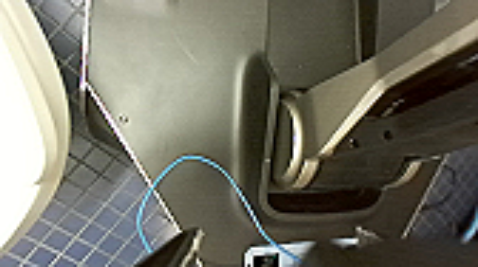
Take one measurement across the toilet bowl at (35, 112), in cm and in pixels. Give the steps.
Physical span ≈ 15.9 cm
Opposite edges: (35, 21), (35, 220)
Apparent span = 220 − 21 = 199 px
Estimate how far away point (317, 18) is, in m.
0.431
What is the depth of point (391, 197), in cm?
42.0
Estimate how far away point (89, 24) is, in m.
0.289
